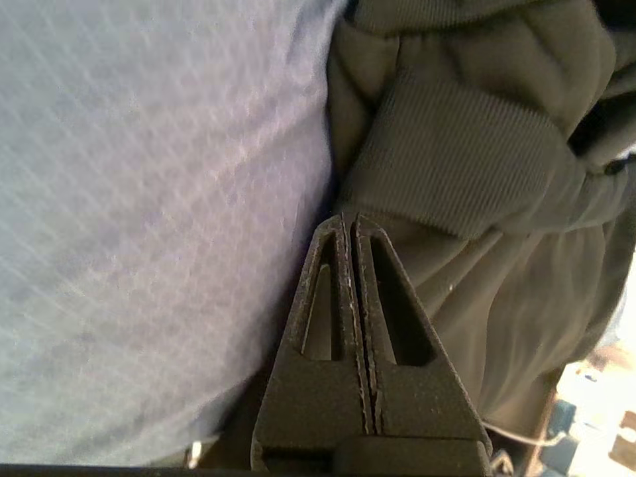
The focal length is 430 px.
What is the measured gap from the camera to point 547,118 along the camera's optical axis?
192 mm

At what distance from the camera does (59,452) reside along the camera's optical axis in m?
0.181

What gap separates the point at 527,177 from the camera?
0.194 meters

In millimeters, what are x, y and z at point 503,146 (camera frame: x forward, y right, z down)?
(191, 82, -40)

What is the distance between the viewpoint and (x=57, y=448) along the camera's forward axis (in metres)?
0.178

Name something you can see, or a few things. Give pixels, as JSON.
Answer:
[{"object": "ribbed cuff", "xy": [456, 159]}]

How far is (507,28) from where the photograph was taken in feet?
0.600

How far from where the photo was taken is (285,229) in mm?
209

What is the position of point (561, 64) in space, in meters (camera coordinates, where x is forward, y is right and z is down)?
(0.190, 0.107, -0.076)

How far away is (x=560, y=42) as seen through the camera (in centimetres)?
18.5

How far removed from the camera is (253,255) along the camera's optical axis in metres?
0.201
